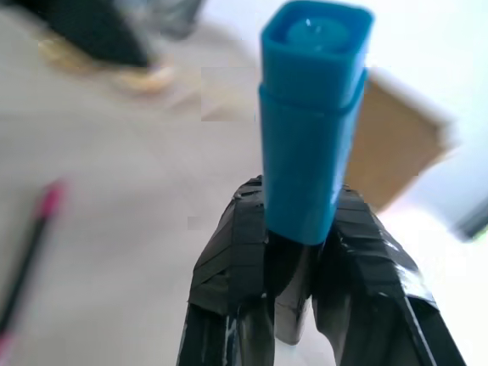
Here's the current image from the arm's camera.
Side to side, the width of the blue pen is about 15mm.
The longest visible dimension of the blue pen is 42mm.
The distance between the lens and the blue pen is 52mm.
